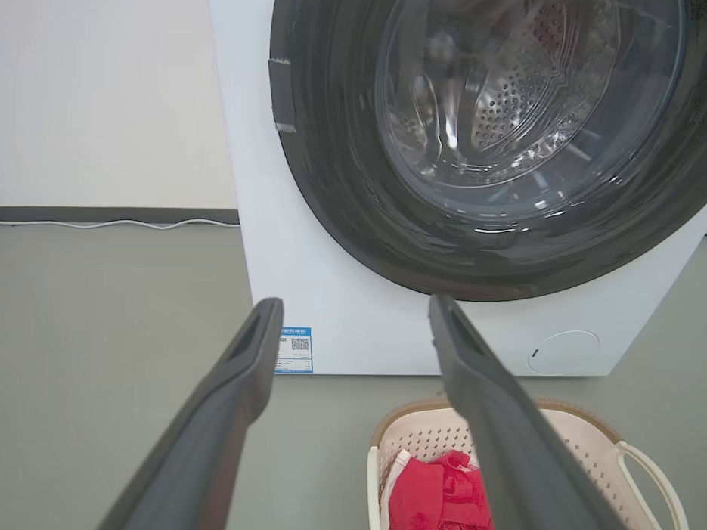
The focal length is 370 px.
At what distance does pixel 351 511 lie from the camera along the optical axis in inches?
15.93

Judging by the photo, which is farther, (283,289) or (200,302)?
(200,302)

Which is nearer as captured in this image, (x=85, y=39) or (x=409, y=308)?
(x=409, y=308)

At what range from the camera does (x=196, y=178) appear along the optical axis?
809 millimetres

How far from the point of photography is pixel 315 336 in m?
0.496

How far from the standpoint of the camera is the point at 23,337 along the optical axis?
54.9 centimetres

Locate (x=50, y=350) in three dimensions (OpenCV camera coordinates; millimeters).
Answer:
(-446, 126, 537)

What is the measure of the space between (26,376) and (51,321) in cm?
11.0

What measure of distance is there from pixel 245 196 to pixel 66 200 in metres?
0.706

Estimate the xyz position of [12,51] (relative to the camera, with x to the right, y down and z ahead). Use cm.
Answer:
(-63.5, -39.8, 68.4)

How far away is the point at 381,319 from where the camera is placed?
1.574 feet

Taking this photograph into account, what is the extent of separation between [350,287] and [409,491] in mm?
231

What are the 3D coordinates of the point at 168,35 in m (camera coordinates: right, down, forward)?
(-0.326, -0.405, 0.662)

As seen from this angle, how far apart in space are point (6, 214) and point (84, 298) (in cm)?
42.6

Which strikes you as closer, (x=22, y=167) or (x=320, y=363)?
(x=320, y=363)

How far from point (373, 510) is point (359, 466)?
0.144 m

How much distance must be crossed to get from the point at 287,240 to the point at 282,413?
0.802 feet

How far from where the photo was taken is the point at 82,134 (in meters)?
0.766

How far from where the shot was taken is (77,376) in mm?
507

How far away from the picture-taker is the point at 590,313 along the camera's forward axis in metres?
0.475

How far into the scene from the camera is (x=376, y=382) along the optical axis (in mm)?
555
